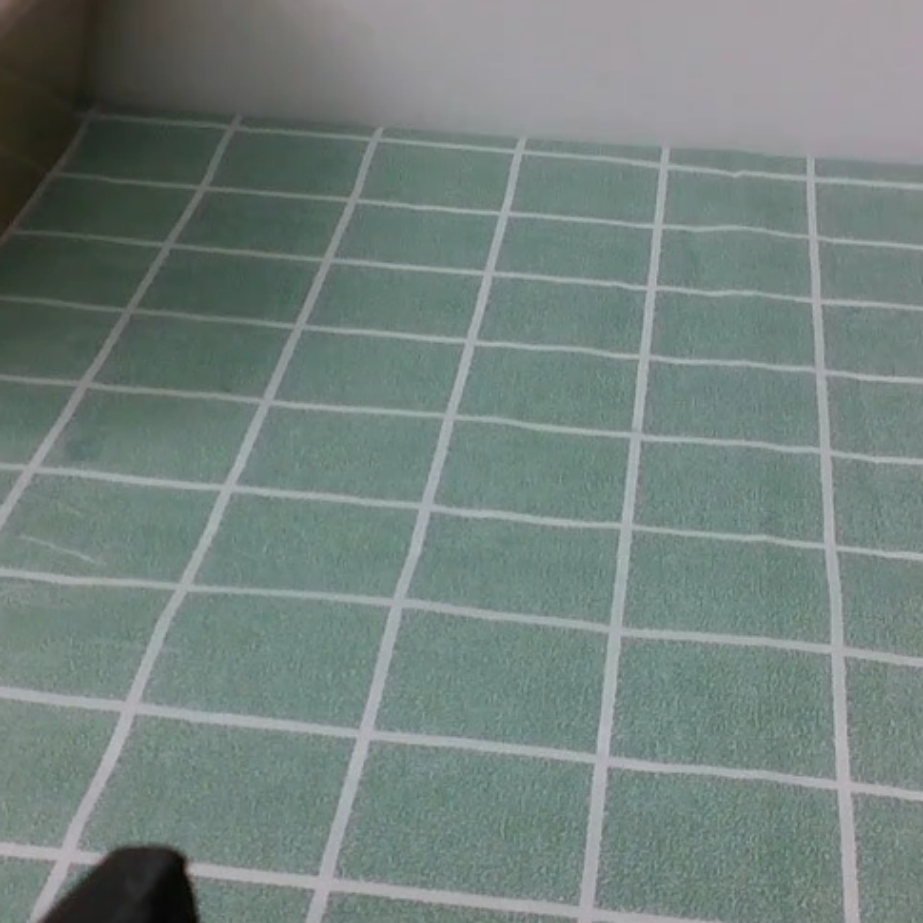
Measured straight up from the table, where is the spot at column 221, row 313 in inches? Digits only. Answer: 0.0
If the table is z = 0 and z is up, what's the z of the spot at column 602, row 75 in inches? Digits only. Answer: 0.8
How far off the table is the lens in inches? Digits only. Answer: 9.4
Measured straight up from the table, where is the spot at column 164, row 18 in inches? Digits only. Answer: 1.2
